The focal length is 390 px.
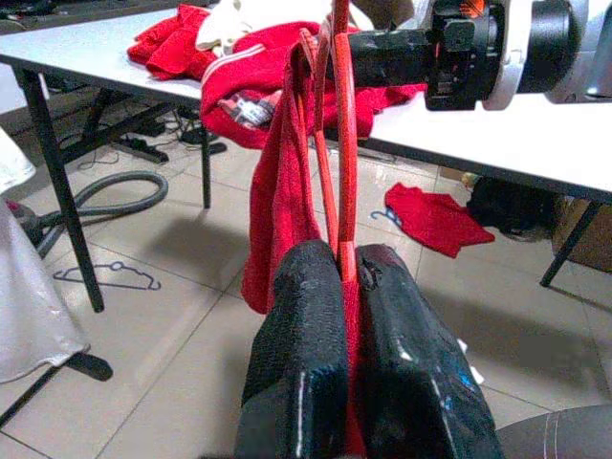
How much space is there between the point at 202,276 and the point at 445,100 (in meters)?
1.071

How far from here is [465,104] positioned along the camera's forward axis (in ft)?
0.739

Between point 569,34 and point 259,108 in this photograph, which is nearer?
point 569,34

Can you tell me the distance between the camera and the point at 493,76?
0.209m

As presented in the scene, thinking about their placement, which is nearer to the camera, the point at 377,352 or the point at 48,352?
the point at 377,352

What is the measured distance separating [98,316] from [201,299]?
0.891 feet

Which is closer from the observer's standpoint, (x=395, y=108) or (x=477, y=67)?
(x=477, y=67)

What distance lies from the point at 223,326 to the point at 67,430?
40.3 centimetres

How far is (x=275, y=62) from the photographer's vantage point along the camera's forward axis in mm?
523

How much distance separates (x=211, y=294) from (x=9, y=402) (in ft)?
1.682

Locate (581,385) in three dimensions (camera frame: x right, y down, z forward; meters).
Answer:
(0.728, 0.419, 1.026)

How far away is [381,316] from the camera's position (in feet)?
0.216

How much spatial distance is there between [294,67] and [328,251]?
0.310 ft

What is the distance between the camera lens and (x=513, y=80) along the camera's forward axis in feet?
0.675

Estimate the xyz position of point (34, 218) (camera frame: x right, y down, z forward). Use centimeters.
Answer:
(-78.3, -3.0, 109.6)

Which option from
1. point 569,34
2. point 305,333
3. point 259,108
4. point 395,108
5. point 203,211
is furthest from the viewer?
point 203,211

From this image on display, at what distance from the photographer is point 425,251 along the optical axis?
1.406m

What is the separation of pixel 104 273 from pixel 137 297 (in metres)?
0.154

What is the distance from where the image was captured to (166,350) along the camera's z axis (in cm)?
98.8

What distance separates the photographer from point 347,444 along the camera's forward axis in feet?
0.202

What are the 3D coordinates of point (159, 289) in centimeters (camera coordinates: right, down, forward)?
(-44.2, 17.8, 113.5)

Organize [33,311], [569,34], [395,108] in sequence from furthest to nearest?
[33,311]
[395,108]
[569,34]

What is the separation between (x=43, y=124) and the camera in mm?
743
